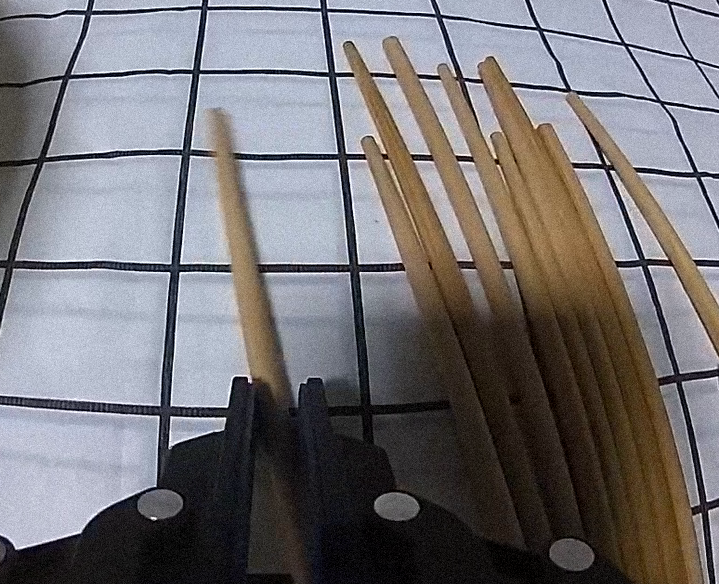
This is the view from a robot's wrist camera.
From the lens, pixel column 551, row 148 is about 182 millimetres away.
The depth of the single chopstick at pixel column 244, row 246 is 150 millimetres.
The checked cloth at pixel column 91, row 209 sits 148 millimetres from the camera.
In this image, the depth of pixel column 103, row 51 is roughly 180 millimetres.
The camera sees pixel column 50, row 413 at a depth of 120 millimetres.
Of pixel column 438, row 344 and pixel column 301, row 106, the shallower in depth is pixel column 438, row 344.
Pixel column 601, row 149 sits 191 millimetres from the camera.
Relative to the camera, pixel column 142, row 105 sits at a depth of 169 millimetres.
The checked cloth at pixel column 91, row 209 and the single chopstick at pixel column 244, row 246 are 46 millimetres apart.
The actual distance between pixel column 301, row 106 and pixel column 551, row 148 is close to 85 millimetres.
